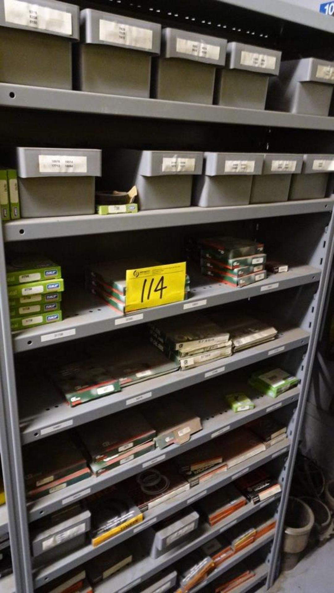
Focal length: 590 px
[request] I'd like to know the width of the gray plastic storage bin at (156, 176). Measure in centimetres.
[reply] Maybe 15.0 cm.
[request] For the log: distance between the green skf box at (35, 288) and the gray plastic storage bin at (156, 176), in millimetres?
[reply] Somewhere around 411 mm.
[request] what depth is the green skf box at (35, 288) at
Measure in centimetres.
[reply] Roughly 138.7 cm.
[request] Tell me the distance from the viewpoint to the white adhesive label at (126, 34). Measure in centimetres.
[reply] It's roughly 130.3 cm from the lens.
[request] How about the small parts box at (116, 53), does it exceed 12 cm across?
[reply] yes
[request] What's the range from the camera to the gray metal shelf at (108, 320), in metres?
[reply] Approximately 1.472 m.
